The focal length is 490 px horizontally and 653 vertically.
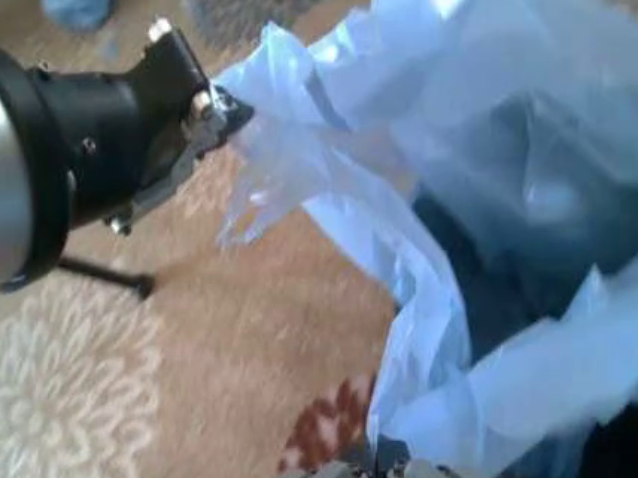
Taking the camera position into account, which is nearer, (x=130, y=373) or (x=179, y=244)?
(x=130, y=373)

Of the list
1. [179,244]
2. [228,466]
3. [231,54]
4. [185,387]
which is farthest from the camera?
[231,54]

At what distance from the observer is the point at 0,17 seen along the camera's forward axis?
60.48 inches

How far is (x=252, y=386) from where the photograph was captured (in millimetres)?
626

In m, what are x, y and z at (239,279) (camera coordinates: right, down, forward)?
(-0.116, 0.045, 0.719)

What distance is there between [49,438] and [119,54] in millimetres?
711

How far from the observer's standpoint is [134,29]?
119.5 cm

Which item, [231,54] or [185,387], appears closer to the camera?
[185,387]

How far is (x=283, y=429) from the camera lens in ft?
1.904

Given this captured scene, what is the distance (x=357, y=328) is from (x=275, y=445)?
14.9cm

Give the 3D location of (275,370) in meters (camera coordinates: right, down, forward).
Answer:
(-0.057, 0.128, 0.626)

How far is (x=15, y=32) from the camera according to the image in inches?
56.63

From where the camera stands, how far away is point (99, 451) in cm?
66.0

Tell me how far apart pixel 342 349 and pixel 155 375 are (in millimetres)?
276

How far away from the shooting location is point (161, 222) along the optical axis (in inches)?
33.17

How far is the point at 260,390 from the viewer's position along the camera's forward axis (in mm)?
619

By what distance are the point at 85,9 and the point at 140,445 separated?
35.77 inches
